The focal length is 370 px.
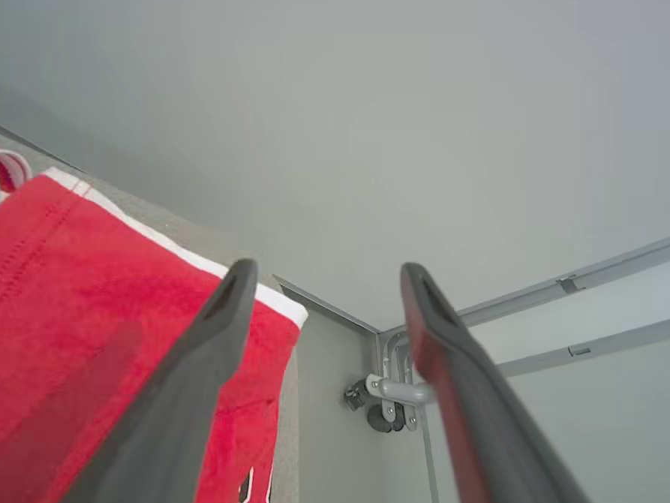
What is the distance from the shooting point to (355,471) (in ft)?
2.332

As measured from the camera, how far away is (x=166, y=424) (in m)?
0.061

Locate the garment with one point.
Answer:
(4,308)

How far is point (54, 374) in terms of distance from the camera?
0.474 feet

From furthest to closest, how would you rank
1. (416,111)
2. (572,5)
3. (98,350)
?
(416,111), (572,5), (98,350)

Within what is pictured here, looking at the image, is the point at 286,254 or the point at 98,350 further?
the point at 286,254

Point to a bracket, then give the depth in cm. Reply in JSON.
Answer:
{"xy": [389, 394], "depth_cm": 73.0}

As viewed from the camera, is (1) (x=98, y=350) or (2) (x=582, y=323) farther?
(2) (x=582, y=323)

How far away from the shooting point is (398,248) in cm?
66.0

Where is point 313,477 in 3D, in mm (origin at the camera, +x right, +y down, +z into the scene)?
(-38, 402, 649)

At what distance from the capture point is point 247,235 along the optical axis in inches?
25.31

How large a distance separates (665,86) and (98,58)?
0.647 metres

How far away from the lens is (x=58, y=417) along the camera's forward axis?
14.0cm

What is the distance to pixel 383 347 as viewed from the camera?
841 millimetres

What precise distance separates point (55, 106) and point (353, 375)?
68.8 centimetres

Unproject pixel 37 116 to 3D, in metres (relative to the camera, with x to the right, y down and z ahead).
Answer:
(-0.374, -0.170, 0.447)

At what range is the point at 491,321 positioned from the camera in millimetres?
826

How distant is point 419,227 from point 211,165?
0.343 m

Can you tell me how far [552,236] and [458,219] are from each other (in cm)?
18.1
